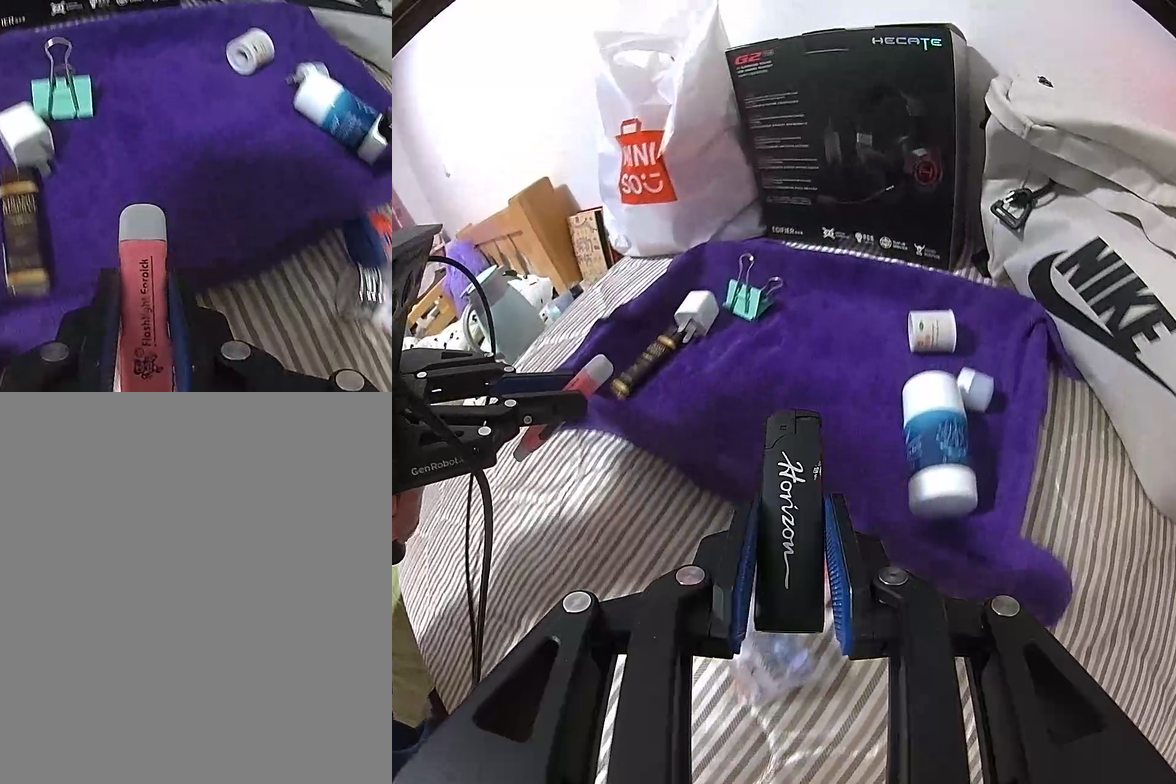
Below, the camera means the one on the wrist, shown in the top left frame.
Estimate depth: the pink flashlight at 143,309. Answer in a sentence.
The z-distance from the camera to the pink flashlight at 143,309 is 11.3 cm.

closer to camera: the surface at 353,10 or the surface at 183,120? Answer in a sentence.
In the depth comparison of the surface at 353,10 and the surface at 183,120, the closer one is the surface at 183,120.

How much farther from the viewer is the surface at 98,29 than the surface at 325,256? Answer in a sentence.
The surface at 98,29 is more remote from the camera than the surface at 325,256 by 4.3 cm.

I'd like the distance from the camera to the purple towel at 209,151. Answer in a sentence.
The estimated depth of the purple towel at 209,151 from the camera is 24.8 cm.

